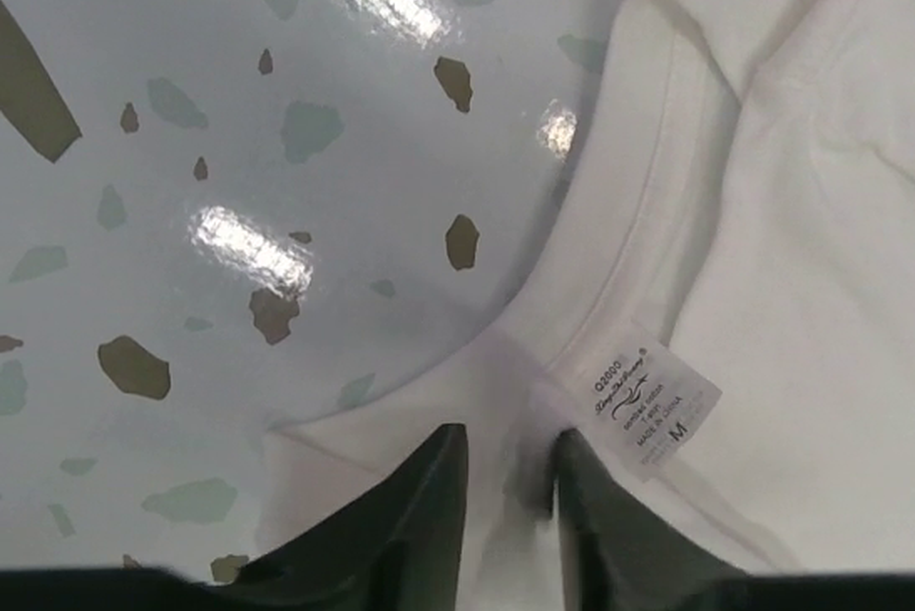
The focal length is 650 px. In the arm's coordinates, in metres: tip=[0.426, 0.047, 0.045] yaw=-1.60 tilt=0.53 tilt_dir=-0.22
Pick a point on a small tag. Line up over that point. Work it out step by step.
Small tag: pixel (644, 400)
Spot straight below the gripper: (502, 389)
Offset right in the picture ≈ 0.038 m
Offset up in the picture ≈ -0.003 m
Picture right, in the arm's axes = (cos(yaw), sin(yaw)) = (cos(-1.60), sin(-1.60)) = (-0.029, -1.000)
Picture up, in the arm's axes = (-sin(yaw), cos(yaw)) = (1.000, -0.029)
Move = offset right · picture right + offset up · picture up = 0.038 · (-0.029, -1.000) + (-0.003) · (1.000, -0.029) = (-0.004, -0.038) m
Target = tip + move = (0.426, 0.047) + (-0.004, -0.038) = (0.422, 0.009) m
Length of the move = √((-0.004)² + (-0.038)²) = 0.038 m
Already lined up (within 0.02 m)? 0.038 ≥ 0.02, so no
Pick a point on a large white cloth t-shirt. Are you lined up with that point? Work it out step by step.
Large white cloth t-shirt: pixel (820, 193)
Spot straight below the gripper: (502, 389)
Offset right in the picture ≈ 0.086 m
Offset up in the picture ≈ 0.052 m
Picture right, in the arm's axes = (cos(yaw), sin(yaw)) = (cos(-1.60), sin(-1.60)) = (-0.029, -1.000)
Picture up, in the arm's axes = (-sin(yaw), cos(yaw)) = (1.000, -0.029)
Move = offset right · picture right + offset up · picture up = 0.086 · (-0.029, -1.000) + 0.052 · (1.000, -0.029) = (0.050, -0.088) m
Target = tip + move = (0.426, 0.047) + (0.050, -0.088) = (0.476, -0.041) m
Length of the move = √(0.050² + (-0.088)²) = 0.101 m
Lined up (within 0.02 m)? 0.101 ≥ 0.02, so no
